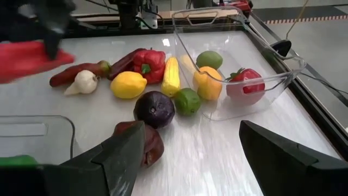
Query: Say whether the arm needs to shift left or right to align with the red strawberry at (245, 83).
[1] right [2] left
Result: [1] right
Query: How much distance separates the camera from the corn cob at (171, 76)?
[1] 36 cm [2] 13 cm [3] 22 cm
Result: [1] 36 cm
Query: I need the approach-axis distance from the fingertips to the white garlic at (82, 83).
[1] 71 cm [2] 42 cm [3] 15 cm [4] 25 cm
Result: [4] 25 cm
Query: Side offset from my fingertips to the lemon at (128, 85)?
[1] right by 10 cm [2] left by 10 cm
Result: [2] left by 10 cm
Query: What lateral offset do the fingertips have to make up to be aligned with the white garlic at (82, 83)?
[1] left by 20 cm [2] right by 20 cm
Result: [1] left by 20 cm
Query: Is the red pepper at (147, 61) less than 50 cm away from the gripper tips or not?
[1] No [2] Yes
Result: [2] Yes
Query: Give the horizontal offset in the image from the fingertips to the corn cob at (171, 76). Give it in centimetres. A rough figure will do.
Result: Left by 2 cm
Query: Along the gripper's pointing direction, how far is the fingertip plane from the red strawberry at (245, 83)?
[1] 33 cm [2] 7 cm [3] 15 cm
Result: [3] 15 cm
